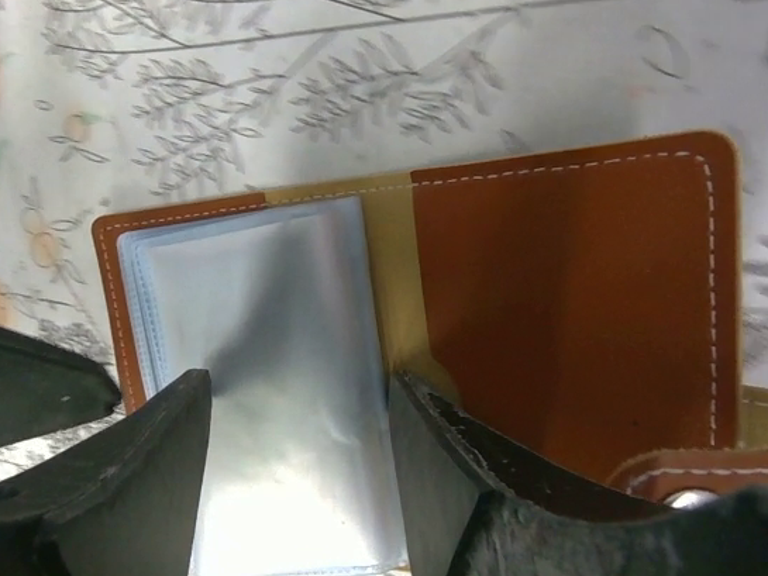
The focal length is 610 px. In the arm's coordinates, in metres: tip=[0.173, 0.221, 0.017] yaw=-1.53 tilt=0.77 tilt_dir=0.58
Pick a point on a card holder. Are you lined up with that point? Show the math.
Card holder: pixel (250, 288)
Going straight down, the gripper lands at: (299, 384)
Error right in the picture ≈ -0.011 m
Error up in the picture ≈ 0.023 m
Picture right, in the arm's axes = (cos(yaw), sin(yaw)) = (cos(-1.53), sin(-1.53)) = (0.041, -0.999)
Picture up, in the arm's axes = (-sin(yaw), cos(yaw)) = (0.999, 0.041)
Move = error right * picture right + error up * picture up = -0.011 * (0.041, -0.999) + 0.023 * (0.999, 0.041) = (0.023, 0.012) m
Target = tip + move = (0.173, 0.221) + (0.023, 0.012) = (0.196, 0.233) m
Distance to move = sqrt(0.023^2 + 0.012^2) = 0.026 m
Lined up (within 0.02 m)? 0.026 >= 0.02, so no
